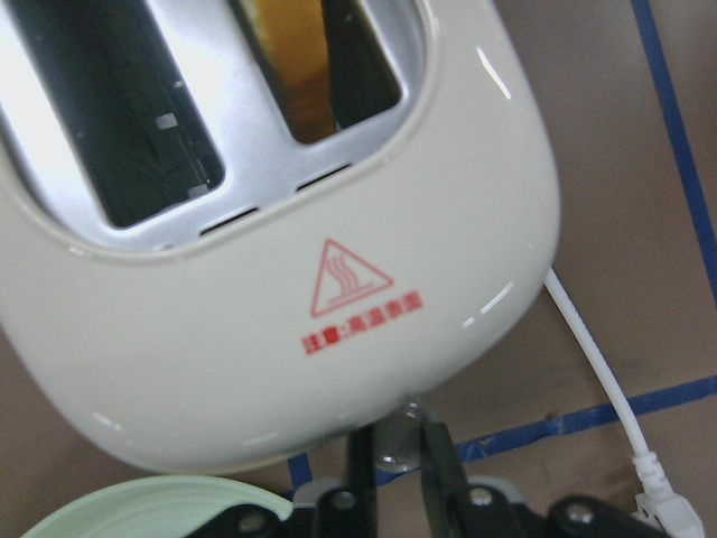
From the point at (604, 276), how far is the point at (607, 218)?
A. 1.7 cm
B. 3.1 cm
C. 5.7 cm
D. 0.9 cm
B

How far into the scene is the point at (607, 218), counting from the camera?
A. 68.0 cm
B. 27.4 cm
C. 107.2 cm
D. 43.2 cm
B

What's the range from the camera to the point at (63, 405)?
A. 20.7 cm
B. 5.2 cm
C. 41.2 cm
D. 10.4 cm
D

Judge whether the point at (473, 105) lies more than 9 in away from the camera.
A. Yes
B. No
B

